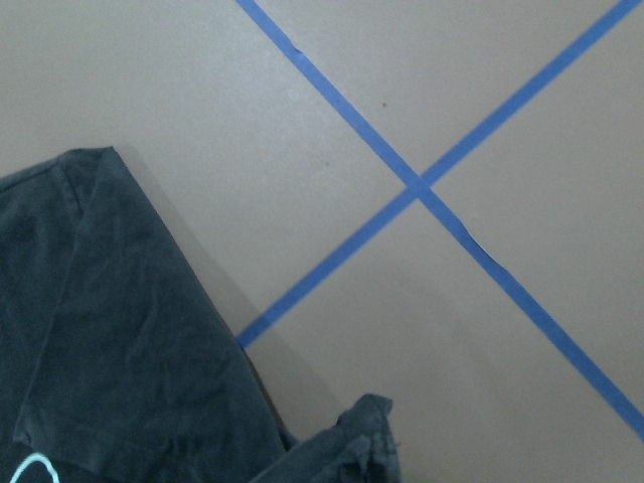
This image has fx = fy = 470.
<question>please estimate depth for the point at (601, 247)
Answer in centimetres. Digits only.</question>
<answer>27.3</answer>
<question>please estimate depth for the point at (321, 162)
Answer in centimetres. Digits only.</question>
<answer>31.0</answer>
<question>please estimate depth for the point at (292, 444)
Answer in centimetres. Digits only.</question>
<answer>27.4</answer>
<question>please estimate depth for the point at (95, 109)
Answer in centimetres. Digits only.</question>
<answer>34.6</answer>
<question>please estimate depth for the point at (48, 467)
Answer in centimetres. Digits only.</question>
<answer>29.6</answer>
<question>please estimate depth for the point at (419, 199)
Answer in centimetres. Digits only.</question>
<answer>29.5</answer>
